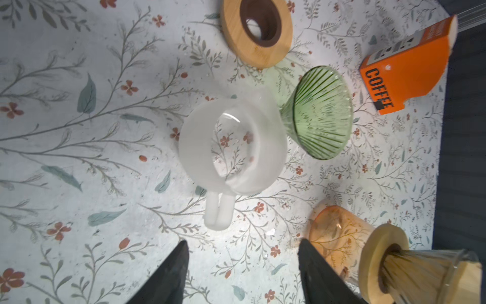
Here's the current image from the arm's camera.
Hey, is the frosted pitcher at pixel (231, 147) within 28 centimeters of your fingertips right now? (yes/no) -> Yes
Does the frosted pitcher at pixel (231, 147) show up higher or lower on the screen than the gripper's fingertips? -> Higher
